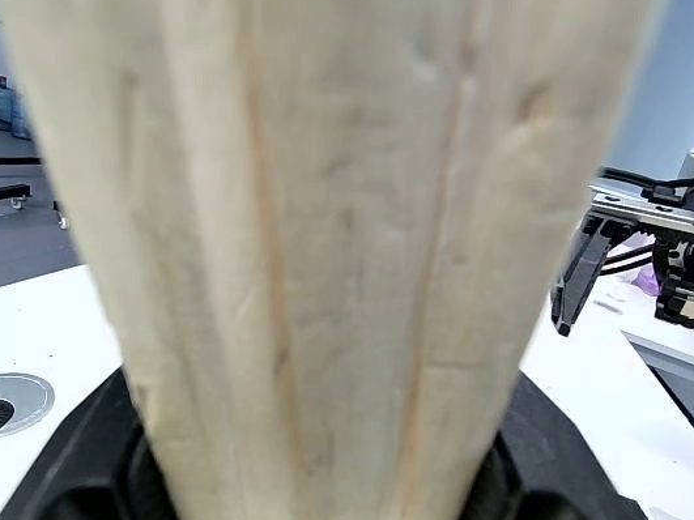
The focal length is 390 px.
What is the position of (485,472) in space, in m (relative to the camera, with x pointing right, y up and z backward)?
(0.019, -0.030, -0.056)

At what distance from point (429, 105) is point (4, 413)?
1.069 ft

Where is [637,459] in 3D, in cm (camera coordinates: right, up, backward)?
(28.1, -19.3, -39.2)

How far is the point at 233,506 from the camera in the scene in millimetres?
60

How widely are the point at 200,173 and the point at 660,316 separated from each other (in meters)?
0.223

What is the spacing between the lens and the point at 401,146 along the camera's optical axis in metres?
0.040

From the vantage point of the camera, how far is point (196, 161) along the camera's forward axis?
4.0 centimetres

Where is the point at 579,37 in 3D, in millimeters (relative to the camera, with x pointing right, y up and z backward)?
(20, 20, -37)

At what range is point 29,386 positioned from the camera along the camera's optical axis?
26.8 cm

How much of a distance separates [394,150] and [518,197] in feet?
0.045

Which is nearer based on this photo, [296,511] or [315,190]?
[315,190]

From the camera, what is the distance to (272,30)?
36 mm

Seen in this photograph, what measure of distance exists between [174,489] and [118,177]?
46mm

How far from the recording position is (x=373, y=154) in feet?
0.132

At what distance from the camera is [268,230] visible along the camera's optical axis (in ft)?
0.140

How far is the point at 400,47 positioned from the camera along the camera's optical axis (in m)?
0.037

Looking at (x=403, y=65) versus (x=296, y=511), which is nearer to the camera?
(x=403, y=65)

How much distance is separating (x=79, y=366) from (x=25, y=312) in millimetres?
89

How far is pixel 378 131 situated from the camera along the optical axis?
4.0 cm

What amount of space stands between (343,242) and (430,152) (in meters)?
0.013
